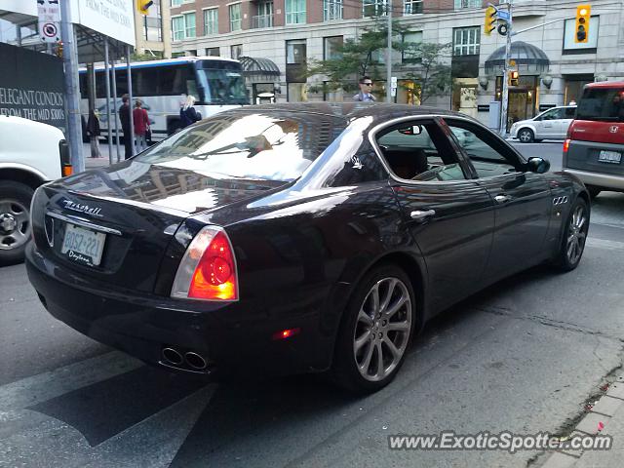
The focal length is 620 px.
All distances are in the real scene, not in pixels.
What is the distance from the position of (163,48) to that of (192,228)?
57.8 metres

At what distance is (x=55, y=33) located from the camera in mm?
9266

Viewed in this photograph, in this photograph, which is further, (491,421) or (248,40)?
(248,40)

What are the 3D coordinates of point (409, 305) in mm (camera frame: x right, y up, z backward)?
(584, -427, -3672)

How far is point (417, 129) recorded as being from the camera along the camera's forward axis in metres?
4.32

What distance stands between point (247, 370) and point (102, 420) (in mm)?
911

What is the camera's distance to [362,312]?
10.8ft

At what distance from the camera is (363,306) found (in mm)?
3326

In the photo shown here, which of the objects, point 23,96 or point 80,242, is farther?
point 23,96

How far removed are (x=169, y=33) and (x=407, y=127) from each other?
186 ft

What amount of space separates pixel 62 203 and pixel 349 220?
5.10ft

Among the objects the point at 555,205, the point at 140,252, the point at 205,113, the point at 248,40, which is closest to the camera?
the point at 140,252

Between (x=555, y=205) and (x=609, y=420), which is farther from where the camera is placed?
(x=555, y=205)

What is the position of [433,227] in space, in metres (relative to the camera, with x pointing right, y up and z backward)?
(0.74, 0.04, -3.76)

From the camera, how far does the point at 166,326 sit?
2715 mm

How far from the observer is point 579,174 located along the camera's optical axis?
391 inches

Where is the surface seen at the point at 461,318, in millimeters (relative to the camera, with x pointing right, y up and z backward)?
(1150, -648, -4734)

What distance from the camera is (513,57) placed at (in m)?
37.6

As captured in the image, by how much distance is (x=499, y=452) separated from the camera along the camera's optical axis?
2.95 m

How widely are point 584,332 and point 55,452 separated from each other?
11.8ft

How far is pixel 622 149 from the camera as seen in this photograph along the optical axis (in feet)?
30.7

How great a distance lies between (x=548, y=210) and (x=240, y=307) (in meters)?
3.46

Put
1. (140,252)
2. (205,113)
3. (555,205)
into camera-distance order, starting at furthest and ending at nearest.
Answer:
(205,113) → (555,205) → (140,252)
